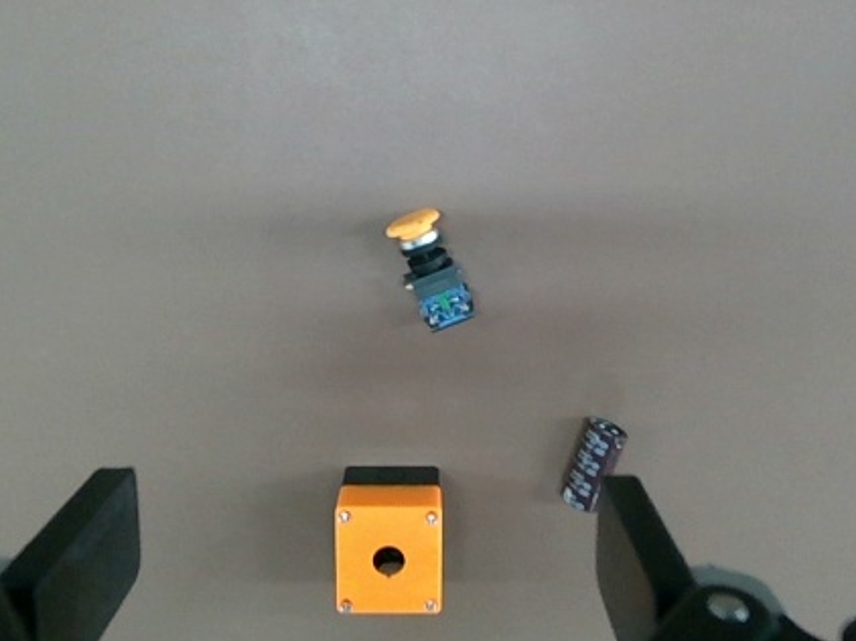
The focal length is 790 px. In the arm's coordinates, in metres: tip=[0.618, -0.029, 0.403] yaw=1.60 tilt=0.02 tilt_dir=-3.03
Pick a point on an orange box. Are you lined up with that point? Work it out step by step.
Orange box: pixel (388, 550)
Spot straight below the gripper: (407, 245)
Error right in the image ≈ -0.016 m
Error up in the image ≈ -0.210 m
Image right, in the arm's axes = (cos(yaw), sin(yaw)) = (cos(1.60), sin(1.60)) = (-0.029, 1.000)
Image up, in the arm's axes = (-sin(yaw), cos(yaw)) = (-1.000, -0.029)
Move = error right · image right + error up · image up = -0.016 · (-0.029, 1.000) + (-0.210) · (-1.000, -0.029) = (0.210, -0.010) m
New position = tip + move = (0.618, -0.029) + (0.210, -0.010) = (0.828, -0.039) m
Length of the move = √(0.210² + (-0.010)²) = 0.210 m
Lined up (within 0.02 m)? 0.210 ≥ 0.02, so no
